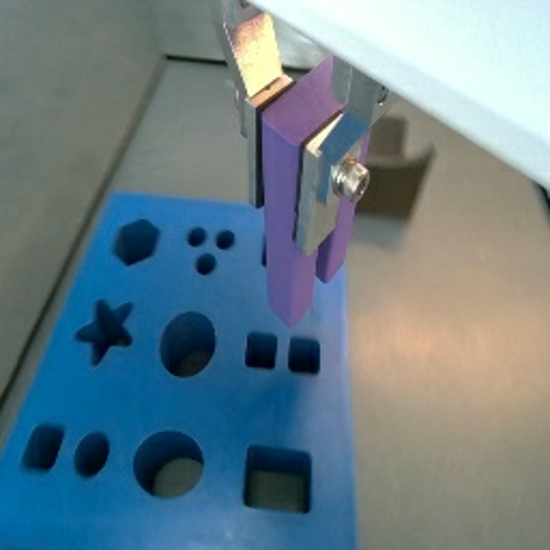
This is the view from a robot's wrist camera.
Prompt: What's the depth to point (499, 151)?
A: 6.8 cm B: 3.7 cm C: 23.7 cm D: 12.7 cm
Response: A

Prompt: Is point (203, 357) nearer the camera than point (84, 424), or is it the reverse?
A: point (203, 357) B: point (84, 424)
Response: B

Prompt: From where this photo was taken, how far away is point (523, 454)?
A: 27.1 cm B: 56.9 cm C: 119.8 cm
Response: A

Prompt: How far away does point (503, 503) sit from the point where this was shot?
A: 25.4 cm B: 14.1 cm C: 7.8 cm D: 4.3 cm
Response: A

Prompt: is point (516, 132) closer than 3 cm to the camera
A: Yes B: No
Response: B

Prompt: I want to know how far point (505, 381) is from the camera.
A: 58.7 cm B: 29.9 cm C: 7.8 cm D: 15.3 cm
Response: B

Prompt: Let me check the distance from point (516, 132) to point (503, 503).
A: 7.4 cm B: 27.5 cm C: 14.2 cm
Response: B

